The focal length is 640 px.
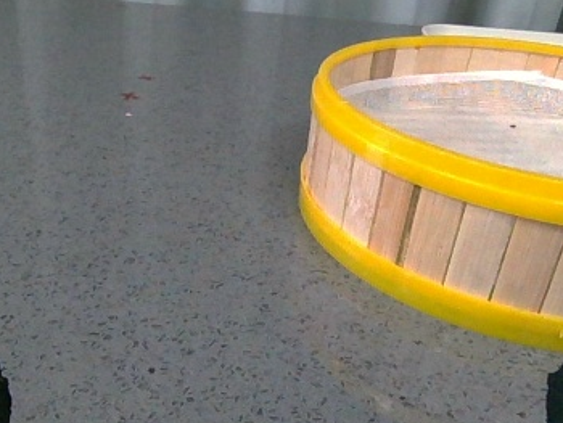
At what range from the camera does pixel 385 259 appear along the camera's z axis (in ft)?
0.892

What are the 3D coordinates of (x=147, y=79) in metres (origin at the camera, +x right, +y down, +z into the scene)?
(-0.108, -0.106, 0.516)

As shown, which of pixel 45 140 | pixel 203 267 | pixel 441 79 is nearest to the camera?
pixel 203 267

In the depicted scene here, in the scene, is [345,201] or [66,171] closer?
[345,201]

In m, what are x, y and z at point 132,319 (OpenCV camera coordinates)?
(-0.058, 0.042, 0.243)

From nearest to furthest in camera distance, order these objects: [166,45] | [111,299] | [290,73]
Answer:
[111,299] → [290,73] → [166,45]

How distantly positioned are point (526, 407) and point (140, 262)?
0.530ft

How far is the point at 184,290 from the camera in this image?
264 millimetres

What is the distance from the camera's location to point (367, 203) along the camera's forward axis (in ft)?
0.894

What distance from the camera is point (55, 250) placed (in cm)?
28.0

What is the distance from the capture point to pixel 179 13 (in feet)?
2.479

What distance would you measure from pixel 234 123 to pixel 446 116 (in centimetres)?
13.8

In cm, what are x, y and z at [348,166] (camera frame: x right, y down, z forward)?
(2.8, -1.9, 27.8)

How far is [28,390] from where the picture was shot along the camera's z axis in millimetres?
204

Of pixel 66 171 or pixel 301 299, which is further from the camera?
pixel 66 171

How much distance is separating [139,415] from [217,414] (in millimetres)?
26

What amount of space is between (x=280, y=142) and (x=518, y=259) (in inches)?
8.13

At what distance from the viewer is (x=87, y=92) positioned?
1.563 ft

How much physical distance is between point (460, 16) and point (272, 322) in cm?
65.3

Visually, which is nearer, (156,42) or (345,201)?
(345,201)

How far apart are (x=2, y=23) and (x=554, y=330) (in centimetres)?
62.0

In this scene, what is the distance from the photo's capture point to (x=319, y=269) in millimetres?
288

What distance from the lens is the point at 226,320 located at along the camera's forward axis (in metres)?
0.248
